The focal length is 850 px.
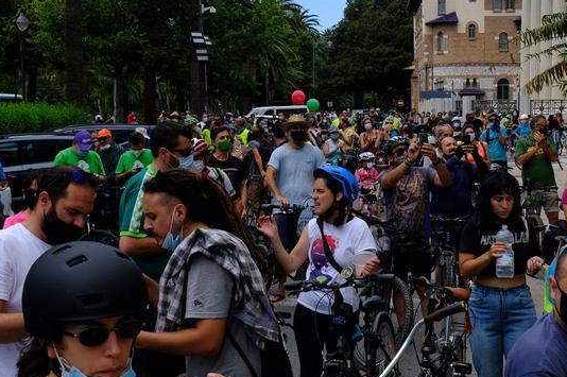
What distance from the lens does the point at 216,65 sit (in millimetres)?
38683

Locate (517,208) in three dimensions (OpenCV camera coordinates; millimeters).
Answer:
(1546, 132, 5538)

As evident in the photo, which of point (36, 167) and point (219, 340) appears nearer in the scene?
point (219, 340)

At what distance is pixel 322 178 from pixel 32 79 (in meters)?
47.0

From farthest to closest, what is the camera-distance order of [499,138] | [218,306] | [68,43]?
[68,43], [499,138], [218,306]

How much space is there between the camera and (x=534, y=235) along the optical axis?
23.0 feet

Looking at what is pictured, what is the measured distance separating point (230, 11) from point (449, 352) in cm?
3140

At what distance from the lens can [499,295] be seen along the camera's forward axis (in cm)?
521

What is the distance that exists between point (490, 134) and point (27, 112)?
14.9 m

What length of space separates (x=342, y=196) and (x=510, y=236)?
1.17 metres

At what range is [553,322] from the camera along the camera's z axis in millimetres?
2633

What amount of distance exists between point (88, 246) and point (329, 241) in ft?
12.0

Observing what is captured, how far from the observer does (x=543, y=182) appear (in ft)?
38.9

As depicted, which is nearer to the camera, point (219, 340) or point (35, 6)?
point (219, 340)

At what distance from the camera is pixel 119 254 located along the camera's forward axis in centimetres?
217

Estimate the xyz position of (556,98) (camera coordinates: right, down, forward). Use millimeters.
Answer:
(14544, -4801, 44350)

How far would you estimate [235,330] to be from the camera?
136 inches

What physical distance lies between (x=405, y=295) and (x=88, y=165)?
662cm

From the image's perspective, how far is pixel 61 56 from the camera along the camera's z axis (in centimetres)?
3769

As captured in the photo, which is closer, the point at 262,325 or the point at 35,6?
the point at 262,325

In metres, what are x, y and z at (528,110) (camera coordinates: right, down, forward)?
(15.24, -4.83, 52.01)

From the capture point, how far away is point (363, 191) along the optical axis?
15126 millimetres

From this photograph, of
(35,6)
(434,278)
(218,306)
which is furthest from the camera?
(35,6)
